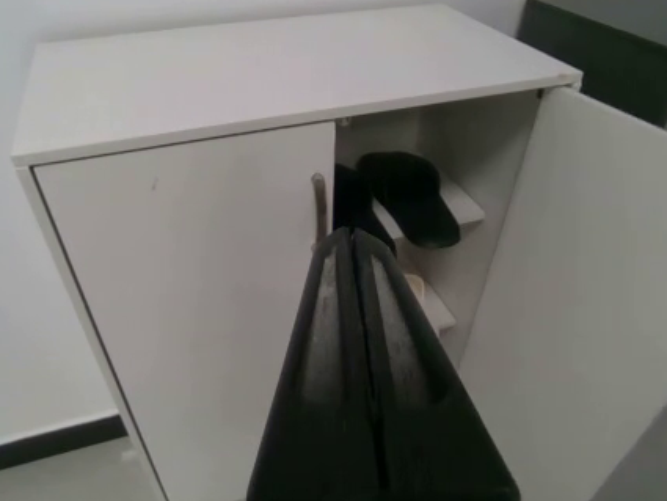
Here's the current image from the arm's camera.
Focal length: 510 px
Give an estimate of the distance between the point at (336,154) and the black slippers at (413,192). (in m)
~0.153 m
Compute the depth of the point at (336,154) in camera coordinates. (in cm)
~80.6 cm
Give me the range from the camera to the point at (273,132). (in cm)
~43.9 cm
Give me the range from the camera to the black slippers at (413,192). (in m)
~0.718 m
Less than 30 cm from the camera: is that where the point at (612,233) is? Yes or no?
no
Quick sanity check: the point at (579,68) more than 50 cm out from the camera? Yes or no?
yes
